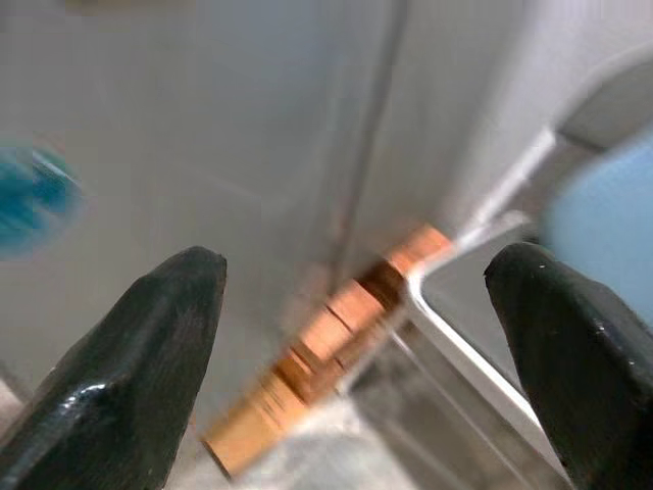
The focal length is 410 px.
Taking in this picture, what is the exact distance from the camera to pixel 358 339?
81.4cm

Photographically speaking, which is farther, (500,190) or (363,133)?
(500,190)

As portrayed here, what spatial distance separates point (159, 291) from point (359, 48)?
38.8cm

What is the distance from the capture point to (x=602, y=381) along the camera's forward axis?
0.211 ft

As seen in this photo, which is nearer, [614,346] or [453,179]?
[614,346]

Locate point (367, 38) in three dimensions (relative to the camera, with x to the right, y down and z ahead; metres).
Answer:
(0.040, -0.196, 0.400)

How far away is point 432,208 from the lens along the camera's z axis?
35.26 inches

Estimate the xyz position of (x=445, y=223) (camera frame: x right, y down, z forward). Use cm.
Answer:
(29.1, -4.2, 101.3)

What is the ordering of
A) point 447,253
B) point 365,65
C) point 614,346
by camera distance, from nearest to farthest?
point 614,346
point 365,65
point 447,253

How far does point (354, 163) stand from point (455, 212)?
573 mm

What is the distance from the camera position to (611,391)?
63mm

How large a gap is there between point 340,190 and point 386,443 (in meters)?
0.575

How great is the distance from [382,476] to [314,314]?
0.347 meters

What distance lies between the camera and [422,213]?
875mm

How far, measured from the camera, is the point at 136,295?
0.071 meters

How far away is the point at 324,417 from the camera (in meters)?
0.864

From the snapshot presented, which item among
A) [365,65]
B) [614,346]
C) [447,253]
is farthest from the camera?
[447,253]

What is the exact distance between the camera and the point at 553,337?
0.077m

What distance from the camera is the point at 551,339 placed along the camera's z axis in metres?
0.078

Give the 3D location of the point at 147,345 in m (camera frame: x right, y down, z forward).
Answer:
(-0.027, 0.016, 0.063)

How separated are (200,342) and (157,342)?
20 mm

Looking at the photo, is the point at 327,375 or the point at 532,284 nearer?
the point at 532,284

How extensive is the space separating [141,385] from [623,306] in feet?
0.255
